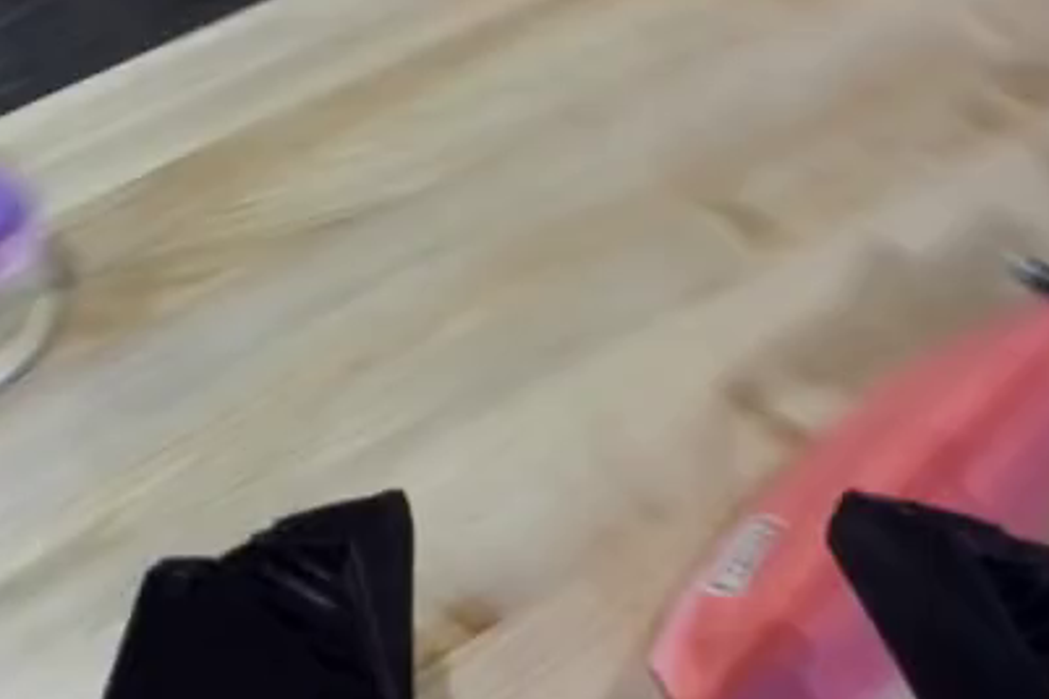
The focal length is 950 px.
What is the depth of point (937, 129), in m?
0.511
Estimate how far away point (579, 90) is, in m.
0.541
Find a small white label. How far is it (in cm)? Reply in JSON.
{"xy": [746, 548], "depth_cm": 36.1}
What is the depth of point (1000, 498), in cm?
34.1
